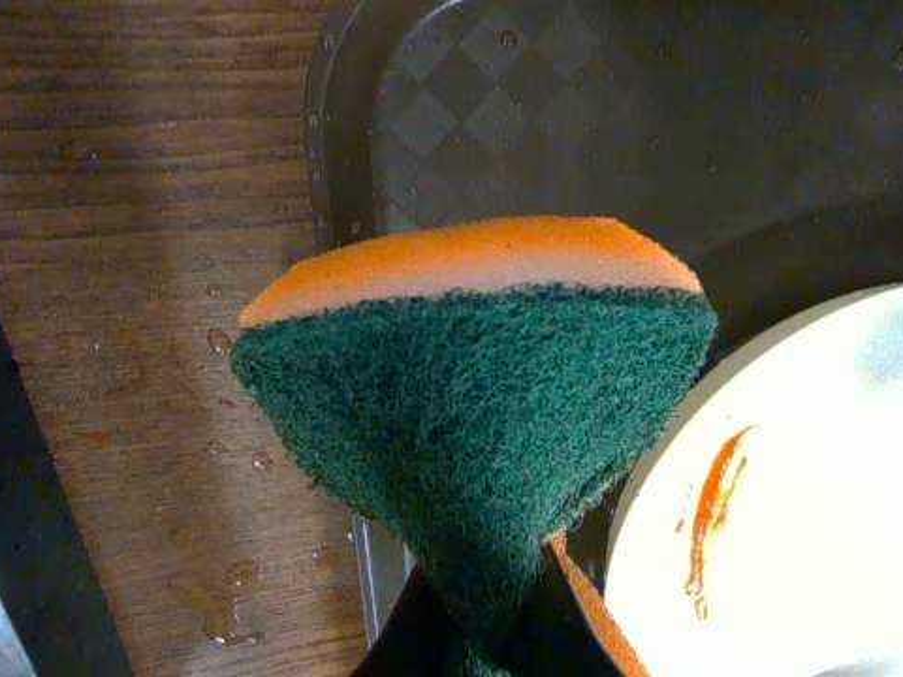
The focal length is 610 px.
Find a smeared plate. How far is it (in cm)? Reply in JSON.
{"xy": [870, 491], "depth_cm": 21.6}
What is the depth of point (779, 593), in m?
0.23
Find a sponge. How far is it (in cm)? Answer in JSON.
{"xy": [476, 393], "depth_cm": 6.6}
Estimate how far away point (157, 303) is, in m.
0.16
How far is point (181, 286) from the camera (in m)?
0.15
